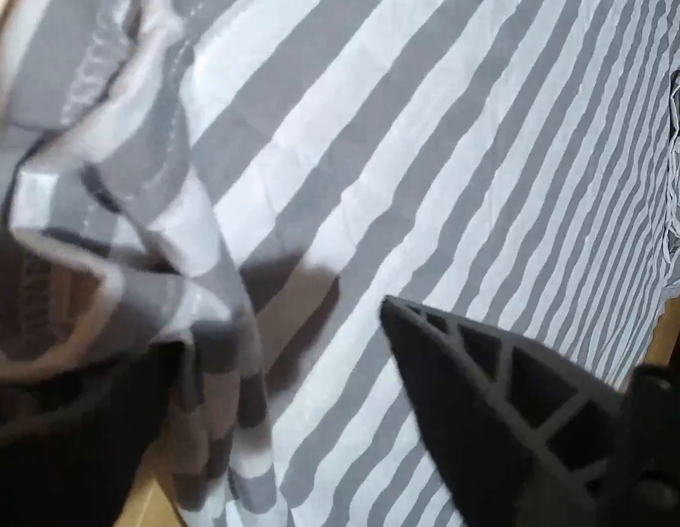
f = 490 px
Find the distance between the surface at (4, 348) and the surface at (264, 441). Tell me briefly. Roughly 2.7 in.
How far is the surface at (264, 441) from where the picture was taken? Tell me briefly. Looks like 4.9 in.
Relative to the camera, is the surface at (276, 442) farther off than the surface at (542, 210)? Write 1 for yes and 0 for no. 0
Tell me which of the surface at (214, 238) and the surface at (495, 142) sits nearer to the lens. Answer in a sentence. That's the surface at (214, 238).
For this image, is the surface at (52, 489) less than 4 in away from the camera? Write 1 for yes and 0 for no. 1
